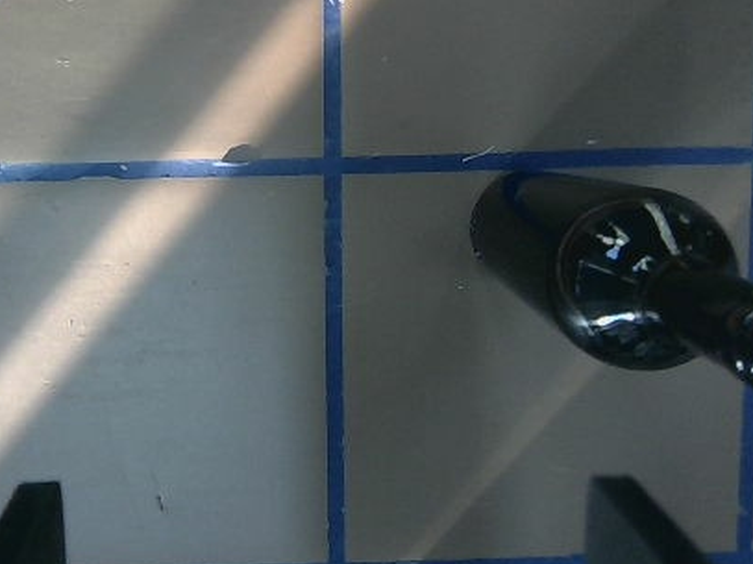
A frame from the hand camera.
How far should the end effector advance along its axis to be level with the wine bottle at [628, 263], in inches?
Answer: 6.3 inches
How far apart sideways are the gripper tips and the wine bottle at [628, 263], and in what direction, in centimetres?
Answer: right by 12.7 centimetres
